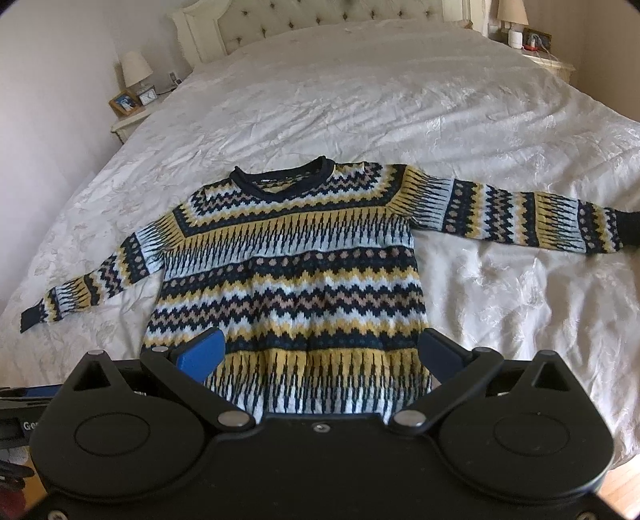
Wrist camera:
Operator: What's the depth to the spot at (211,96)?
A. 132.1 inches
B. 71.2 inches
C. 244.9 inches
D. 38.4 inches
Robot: D.
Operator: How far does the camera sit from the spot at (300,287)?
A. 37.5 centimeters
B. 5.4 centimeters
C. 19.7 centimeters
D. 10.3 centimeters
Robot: A.
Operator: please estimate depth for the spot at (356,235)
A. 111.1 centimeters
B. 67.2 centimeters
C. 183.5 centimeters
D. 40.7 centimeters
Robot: D.
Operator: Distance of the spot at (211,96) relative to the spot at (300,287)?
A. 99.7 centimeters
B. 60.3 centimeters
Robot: A.
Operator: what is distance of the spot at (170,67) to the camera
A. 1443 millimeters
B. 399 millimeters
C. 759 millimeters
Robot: A.
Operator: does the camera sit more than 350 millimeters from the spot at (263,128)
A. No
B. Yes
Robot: B.
